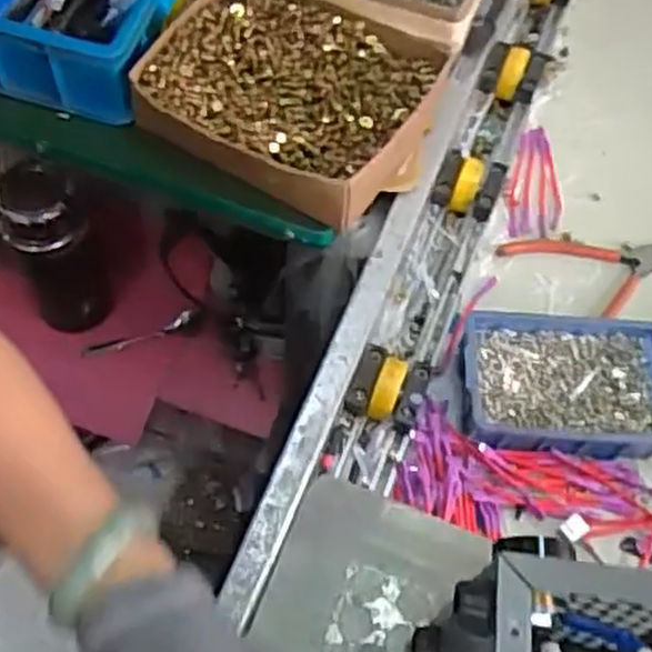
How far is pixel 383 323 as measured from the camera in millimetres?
653

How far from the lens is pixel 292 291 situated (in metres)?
0.69

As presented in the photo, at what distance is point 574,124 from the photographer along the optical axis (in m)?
0.85

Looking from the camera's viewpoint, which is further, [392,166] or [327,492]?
[392,166]

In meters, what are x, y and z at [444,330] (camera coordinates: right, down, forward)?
(0.091, 0.003, 0.654)

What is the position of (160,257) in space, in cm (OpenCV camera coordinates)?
(-19.0, -7.9, 93.0)

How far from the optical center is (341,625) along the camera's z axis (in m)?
0.50

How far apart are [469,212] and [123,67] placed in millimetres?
306

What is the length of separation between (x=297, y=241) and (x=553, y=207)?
257mm

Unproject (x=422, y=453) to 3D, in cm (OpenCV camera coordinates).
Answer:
(7.0, 9.4, 61.8)

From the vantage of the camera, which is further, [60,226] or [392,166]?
[60,226]

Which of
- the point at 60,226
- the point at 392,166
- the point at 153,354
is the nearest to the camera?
the point at 392,166

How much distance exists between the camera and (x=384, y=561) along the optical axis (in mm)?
518

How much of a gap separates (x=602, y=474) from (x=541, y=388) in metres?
0.08

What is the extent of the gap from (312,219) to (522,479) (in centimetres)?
24.8

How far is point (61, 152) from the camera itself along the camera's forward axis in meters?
0.67

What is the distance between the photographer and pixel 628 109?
0.87m

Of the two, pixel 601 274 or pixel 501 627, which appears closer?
pixel 501 627

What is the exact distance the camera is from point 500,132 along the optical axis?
0.79 meters

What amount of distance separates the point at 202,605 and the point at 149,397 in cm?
67.7

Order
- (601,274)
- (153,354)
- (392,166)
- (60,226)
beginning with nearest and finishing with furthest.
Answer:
(392,166), (601,274), (60,226), (153,354)

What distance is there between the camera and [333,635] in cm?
49.3

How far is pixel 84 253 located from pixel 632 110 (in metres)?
0.61
